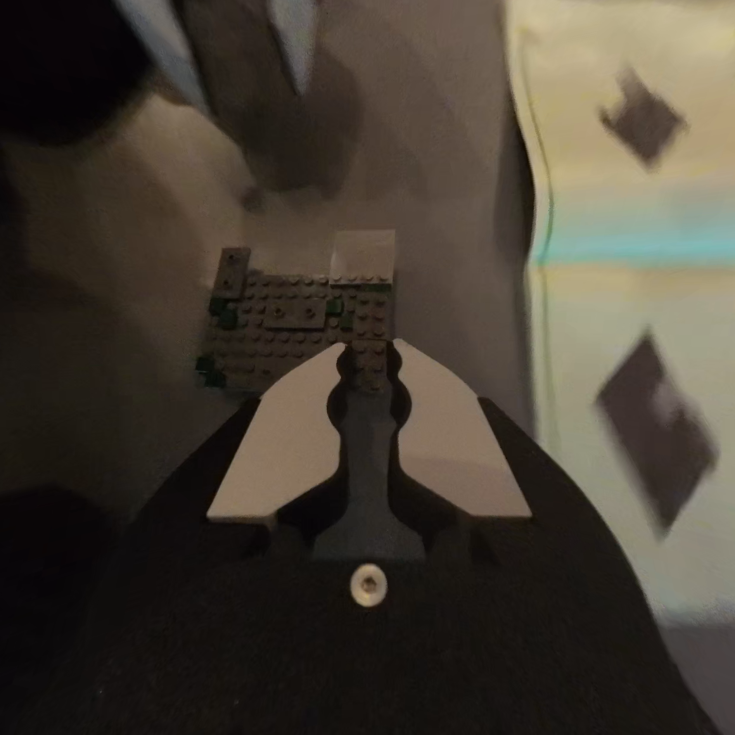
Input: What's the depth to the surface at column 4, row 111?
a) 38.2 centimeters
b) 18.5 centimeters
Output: b
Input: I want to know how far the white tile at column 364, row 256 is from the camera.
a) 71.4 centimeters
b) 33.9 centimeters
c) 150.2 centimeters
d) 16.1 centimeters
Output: d
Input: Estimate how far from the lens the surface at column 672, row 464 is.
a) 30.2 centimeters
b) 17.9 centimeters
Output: b
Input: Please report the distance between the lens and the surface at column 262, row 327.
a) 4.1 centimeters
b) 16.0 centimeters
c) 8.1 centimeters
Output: b
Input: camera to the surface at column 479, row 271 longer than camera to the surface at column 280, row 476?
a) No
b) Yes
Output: b
